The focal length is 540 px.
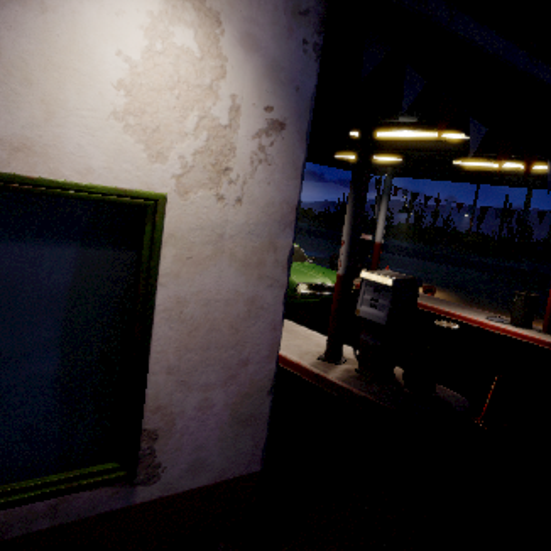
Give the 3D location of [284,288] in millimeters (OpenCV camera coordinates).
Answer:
(78, 78, 3503)

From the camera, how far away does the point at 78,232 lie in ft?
9.12

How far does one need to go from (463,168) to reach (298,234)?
76.7 ft

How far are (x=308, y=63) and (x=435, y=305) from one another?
12821 millimetres

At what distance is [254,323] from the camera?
3.42 m

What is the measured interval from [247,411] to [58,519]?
116cm

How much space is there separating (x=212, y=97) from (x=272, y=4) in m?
0.66

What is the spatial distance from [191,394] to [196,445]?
34 centimetres

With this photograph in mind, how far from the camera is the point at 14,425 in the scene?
280cm

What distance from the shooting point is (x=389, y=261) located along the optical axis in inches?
1075

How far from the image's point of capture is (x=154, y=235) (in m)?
2.91

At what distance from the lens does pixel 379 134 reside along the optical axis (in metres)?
10.5

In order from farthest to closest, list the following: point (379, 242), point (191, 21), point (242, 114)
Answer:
point (379, 242), point (242, 114), point (191, 21)

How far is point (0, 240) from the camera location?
2602 mm

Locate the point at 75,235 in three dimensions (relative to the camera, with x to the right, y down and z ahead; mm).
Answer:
(-948, -196, 2774)

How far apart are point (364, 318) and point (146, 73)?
18.4ft

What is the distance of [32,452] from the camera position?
9.43 feet

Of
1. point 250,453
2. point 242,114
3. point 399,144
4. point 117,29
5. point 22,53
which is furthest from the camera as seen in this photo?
point 399,144

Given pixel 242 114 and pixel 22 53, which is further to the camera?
pixel 242 114

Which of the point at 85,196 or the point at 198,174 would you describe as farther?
the point at 198,174

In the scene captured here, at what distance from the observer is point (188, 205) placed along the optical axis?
302cm

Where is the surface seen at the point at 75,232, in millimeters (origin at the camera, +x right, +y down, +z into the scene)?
(-947, -212, 2772)

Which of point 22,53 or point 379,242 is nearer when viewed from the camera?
point 22,53
